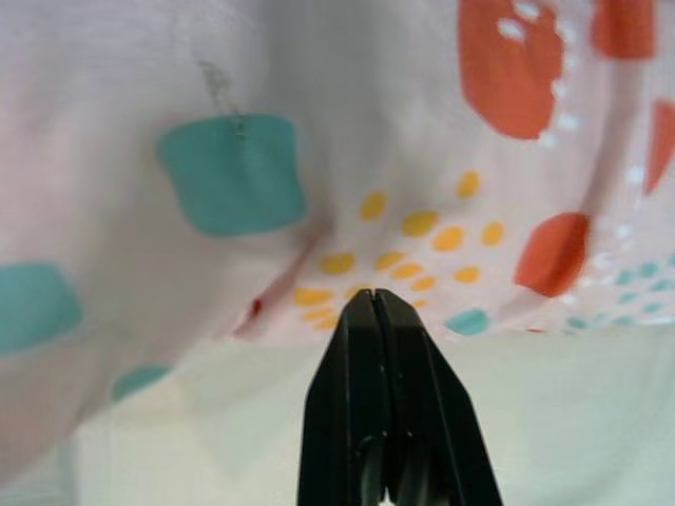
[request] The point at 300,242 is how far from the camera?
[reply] 12.2 cm
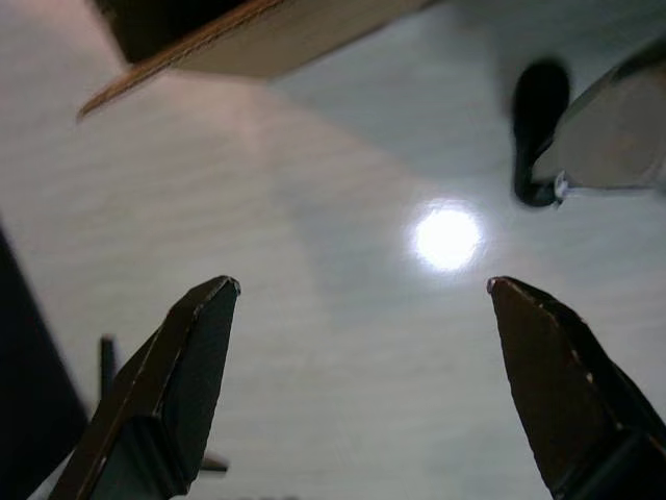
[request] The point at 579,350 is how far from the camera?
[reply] 7.7 cm
